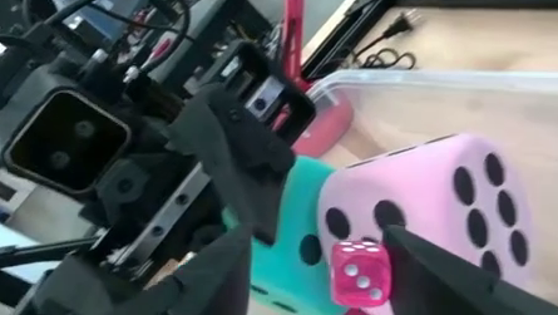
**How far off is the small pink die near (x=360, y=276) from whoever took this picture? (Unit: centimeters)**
I'd say 10.0 centimeters.

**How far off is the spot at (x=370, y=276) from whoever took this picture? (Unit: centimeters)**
I'd say 10.0 centimeters.

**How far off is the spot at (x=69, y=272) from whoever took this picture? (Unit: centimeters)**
I'd say 17.4 centimeters.

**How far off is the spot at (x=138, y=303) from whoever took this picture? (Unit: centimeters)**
I'd say 6.4 centimeters.

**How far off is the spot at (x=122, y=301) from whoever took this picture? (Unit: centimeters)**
I'd say 16.4 centimeters.

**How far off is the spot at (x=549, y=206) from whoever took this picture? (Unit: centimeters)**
I'd say 28.8 centimeters.

